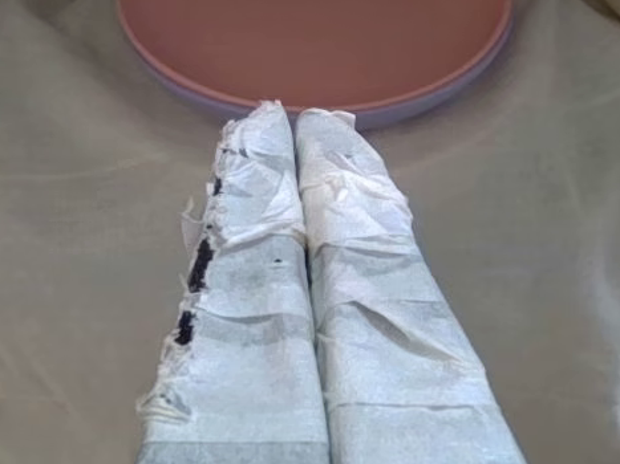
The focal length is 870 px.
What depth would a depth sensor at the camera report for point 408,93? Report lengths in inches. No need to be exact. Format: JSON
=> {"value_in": 15}
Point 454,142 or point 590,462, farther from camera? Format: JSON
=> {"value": "point 590,462"}
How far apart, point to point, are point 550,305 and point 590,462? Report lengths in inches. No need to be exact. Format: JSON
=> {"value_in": 5}
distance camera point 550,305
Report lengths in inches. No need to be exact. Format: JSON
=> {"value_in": 16}
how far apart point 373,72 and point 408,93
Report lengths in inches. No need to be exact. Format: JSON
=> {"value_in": 2}
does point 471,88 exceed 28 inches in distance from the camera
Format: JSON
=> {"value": false}
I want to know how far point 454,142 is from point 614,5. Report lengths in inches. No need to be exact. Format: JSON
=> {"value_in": 5}
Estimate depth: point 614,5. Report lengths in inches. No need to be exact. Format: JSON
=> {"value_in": 18}
